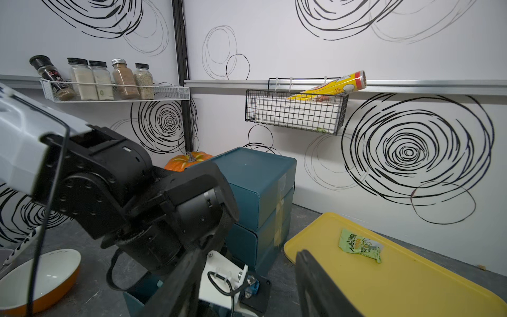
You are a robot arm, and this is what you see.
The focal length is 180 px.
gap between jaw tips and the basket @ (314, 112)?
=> 0.407 m
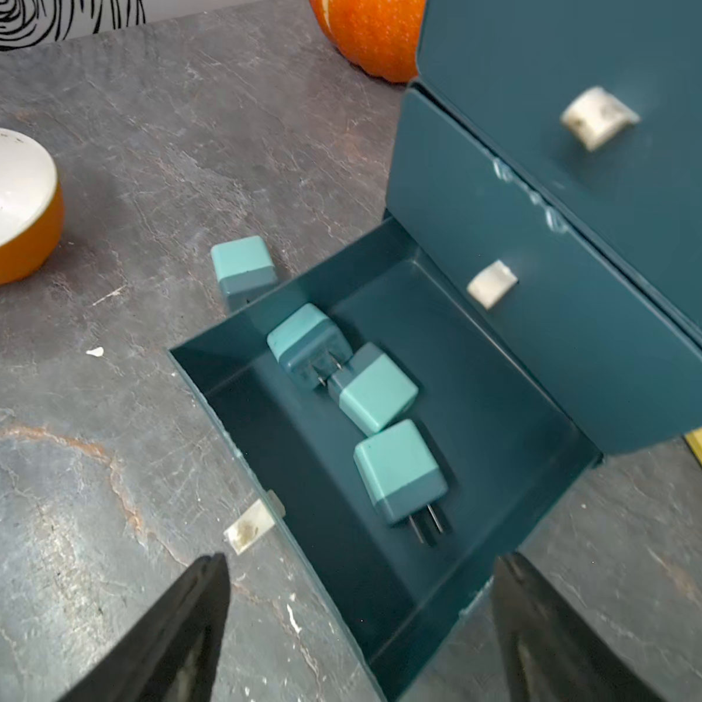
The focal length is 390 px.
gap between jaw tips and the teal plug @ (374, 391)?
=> 0.152 m
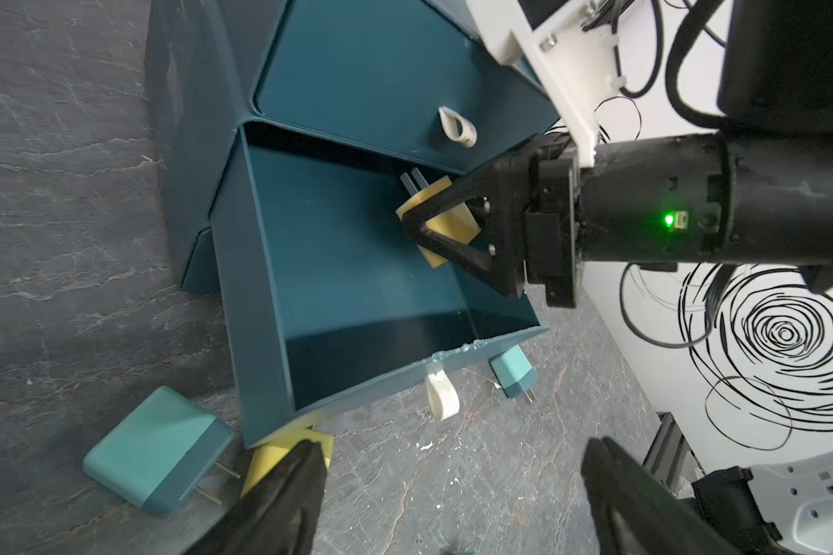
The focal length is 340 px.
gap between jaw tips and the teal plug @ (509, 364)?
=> 0.306 m
